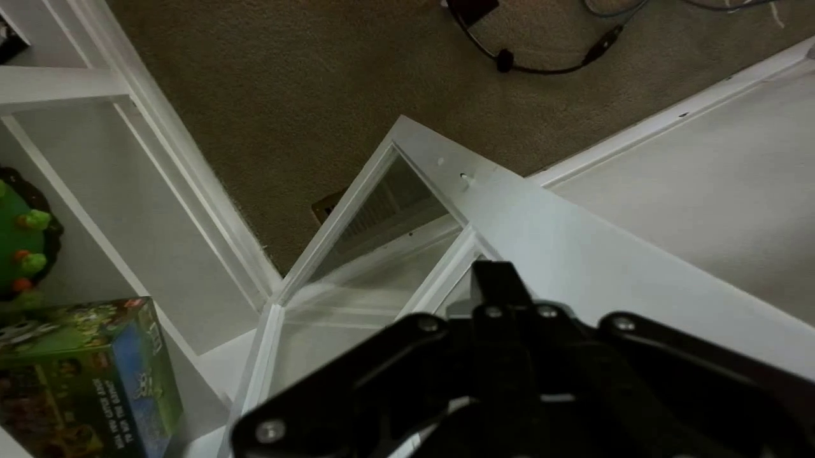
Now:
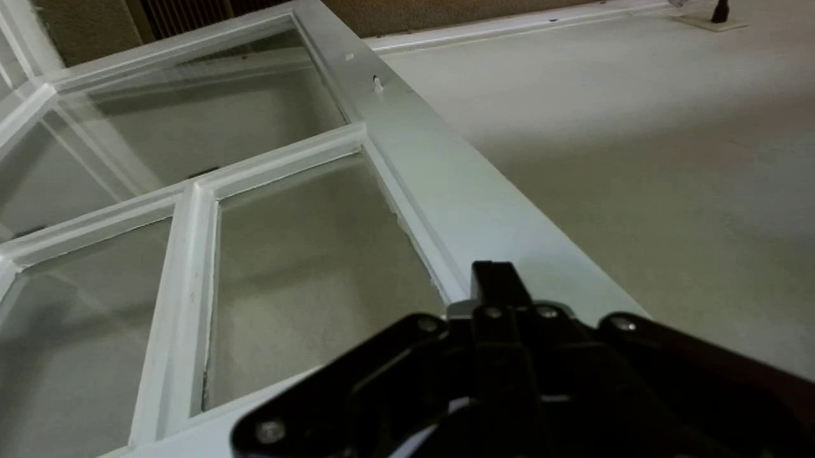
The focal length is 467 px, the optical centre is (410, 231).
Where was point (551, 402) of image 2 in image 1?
on the gripper
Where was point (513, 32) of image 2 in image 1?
[645, 139]
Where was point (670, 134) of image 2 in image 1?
out of view
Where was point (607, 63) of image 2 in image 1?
[765, 149]
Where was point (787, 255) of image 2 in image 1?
out of view
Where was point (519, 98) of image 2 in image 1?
[685, 215]
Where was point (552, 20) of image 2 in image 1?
[683, 115]
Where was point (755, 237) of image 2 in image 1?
out of view
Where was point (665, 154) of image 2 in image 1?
out of view
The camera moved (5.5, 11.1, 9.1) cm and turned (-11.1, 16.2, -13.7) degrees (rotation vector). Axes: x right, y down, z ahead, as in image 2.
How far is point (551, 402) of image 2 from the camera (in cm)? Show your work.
In image 1: it moves with the camera, so can't triangulate
Depth by eye ≈ 9.7 cm
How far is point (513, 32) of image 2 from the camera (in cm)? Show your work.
In image 1: (645, 139)
Lens distortion: small
Without the rotation = (645, 139) rotated by (11.1, -16.2, 13.7) degrees = (528, 96)
Disparity in y = 96 - 32 = 64 px
Pixels from centre = 96 - 231 = -135 px
Depth = (focal length × move down - pixels from centre × move ahead) / disparity = (467 × 11.1 - (-135) × 9.1) / 64 = (5183.7 - (-1228.5)) / 64 = 6412.2 / 64 = 100.2 cm
